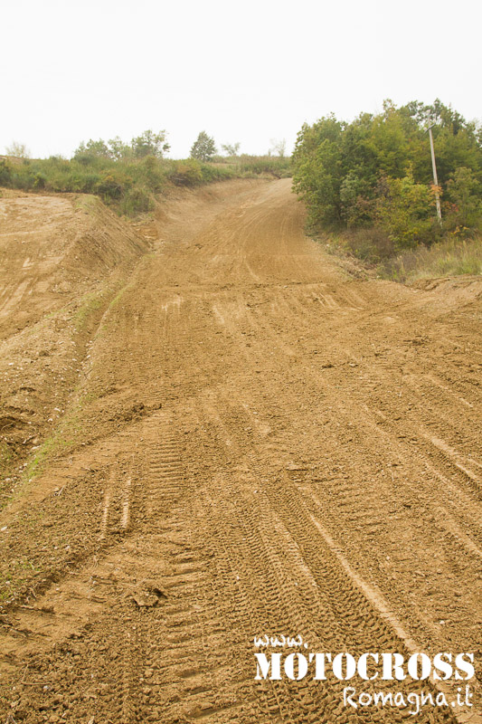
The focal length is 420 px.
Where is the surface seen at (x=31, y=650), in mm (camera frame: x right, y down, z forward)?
(-1396, 1916, 2789)

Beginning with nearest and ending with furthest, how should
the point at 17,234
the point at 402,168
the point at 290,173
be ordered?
the point at 17,234 < the point at 402,168 < the point at 290,173

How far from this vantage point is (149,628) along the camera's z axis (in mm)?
2926

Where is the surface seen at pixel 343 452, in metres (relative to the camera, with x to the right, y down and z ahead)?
(1.14, 1.01, 4.66)

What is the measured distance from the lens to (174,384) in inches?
251

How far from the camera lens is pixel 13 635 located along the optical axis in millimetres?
2896

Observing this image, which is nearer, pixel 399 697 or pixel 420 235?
pixel 399 697

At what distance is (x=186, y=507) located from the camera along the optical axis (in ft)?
13.2

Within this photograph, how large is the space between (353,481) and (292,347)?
3.48 meters

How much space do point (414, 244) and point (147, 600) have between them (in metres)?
14.2

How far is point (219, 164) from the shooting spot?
122 ft

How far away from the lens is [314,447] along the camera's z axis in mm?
4785

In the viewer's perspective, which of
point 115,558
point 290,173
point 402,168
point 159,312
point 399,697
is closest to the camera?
point 399,697

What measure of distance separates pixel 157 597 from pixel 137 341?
17.8ft

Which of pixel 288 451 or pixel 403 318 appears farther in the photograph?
pixel 403 318

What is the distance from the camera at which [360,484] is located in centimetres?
418

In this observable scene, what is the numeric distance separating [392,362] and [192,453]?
357cm

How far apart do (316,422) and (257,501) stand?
1563 millimetres

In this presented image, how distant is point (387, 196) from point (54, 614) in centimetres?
1710

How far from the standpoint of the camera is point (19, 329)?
837 cm

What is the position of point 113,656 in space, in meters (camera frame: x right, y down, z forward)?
(-0.83, 1.92, 2.73)

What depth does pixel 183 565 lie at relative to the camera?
340 cm

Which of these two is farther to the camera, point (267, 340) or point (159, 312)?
point (159, 312)
